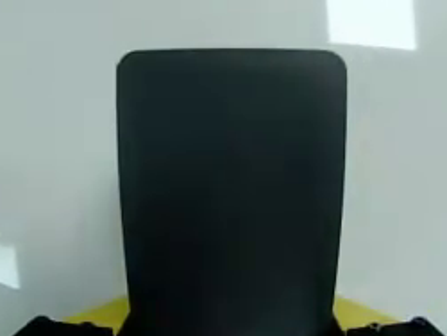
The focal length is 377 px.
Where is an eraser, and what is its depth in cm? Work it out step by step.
Location: (233, 245)
Opposite edges: (124, 249), (338, 249)
Size in the image = 338 − 124 = 214 px
Real size ≈ 4.9 cm
Distance from the camera = focal length × real size / size in the image = 377 × 4.9 / 214 = 8.6 cm
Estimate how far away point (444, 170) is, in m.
0.171
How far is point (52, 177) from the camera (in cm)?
17.7
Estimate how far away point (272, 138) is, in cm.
7.7
